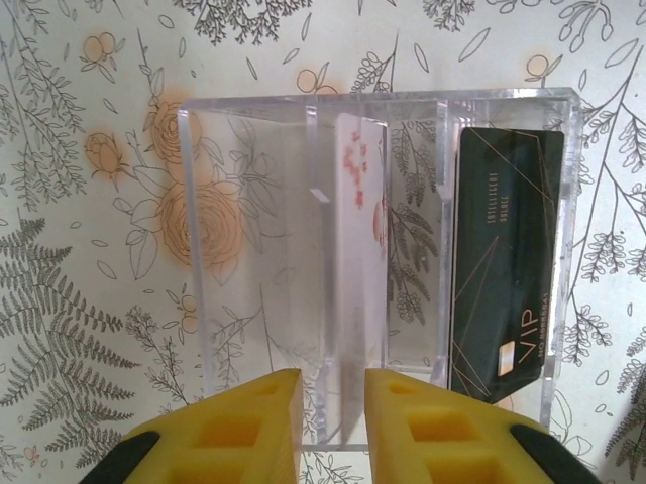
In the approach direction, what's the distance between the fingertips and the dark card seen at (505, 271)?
3.8 cm in the pointing direction.

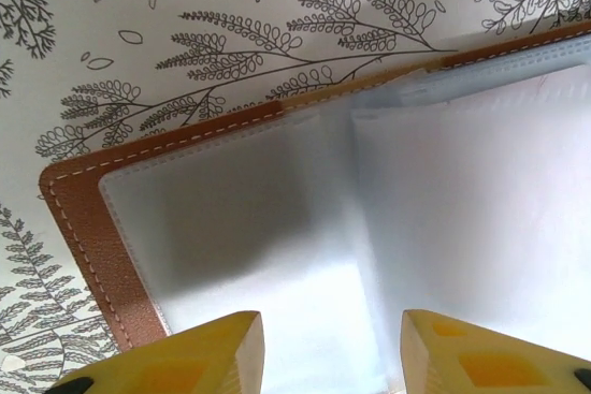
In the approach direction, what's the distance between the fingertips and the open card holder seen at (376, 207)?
3.1 cm in the pointing direction.

